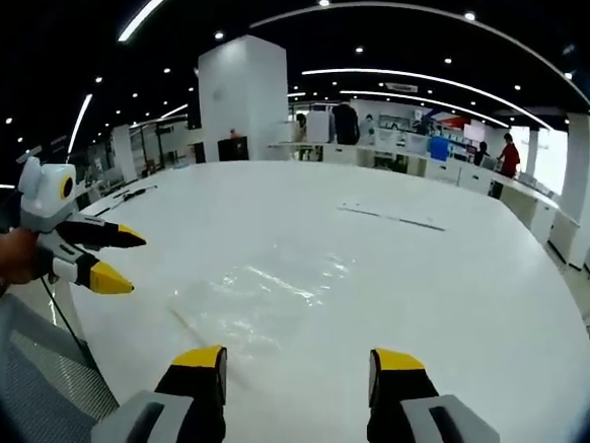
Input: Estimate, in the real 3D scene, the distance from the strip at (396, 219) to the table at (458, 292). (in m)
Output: Estimated: 0.25 meters.
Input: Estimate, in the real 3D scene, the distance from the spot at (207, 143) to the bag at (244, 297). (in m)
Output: Estimated: 3.11 meters.
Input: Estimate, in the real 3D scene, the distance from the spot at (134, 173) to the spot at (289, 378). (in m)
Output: Estimated: 6.13 meters.
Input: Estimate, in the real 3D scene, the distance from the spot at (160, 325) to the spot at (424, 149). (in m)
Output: Estimated: 2.78 meters.
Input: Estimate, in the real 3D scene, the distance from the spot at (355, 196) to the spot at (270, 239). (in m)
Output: Estimated: 0.33 meters.
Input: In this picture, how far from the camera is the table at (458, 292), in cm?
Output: Looks like 24 centimeters.
